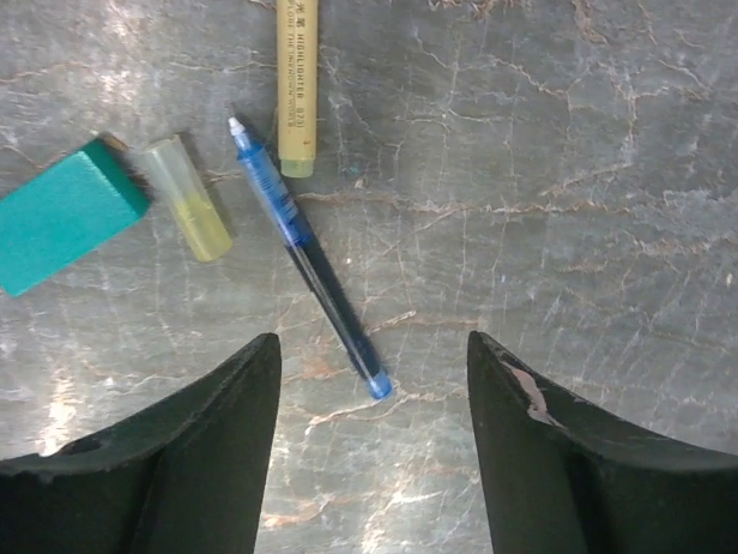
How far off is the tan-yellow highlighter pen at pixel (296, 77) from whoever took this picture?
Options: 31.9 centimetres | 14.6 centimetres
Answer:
14.6 centimetres
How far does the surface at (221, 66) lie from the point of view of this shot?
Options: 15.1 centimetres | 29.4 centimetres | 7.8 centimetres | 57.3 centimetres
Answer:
15.1 centimetres
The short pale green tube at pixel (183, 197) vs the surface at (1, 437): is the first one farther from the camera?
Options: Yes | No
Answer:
No
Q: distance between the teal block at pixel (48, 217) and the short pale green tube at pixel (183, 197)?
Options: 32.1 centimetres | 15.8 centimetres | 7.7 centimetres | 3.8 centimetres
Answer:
3.8 centimetres
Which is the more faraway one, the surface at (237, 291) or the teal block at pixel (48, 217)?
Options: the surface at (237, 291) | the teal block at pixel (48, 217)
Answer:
the surface at (237, 291)
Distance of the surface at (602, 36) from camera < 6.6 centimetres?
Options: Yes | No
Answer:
No
